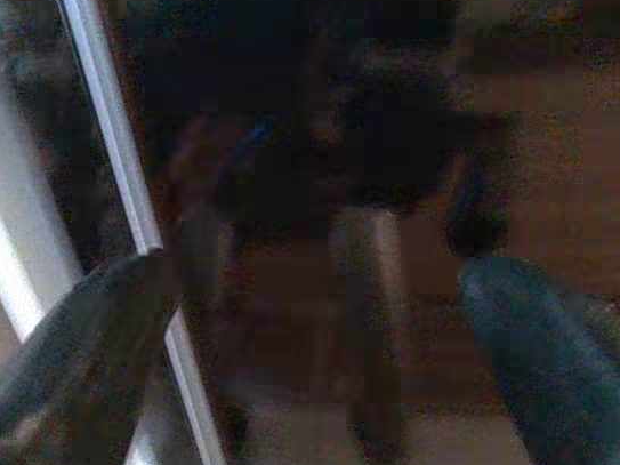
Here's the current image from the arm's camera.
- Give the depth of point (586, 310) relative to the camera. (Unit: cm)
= 7.2
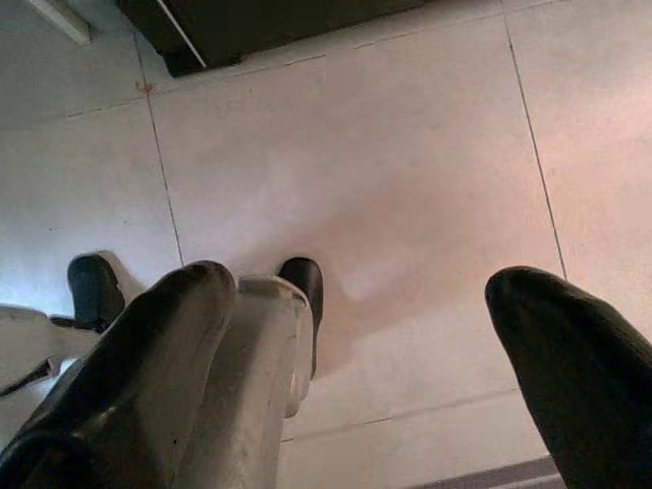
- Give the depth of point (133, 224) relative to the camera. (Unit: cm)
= 64.3
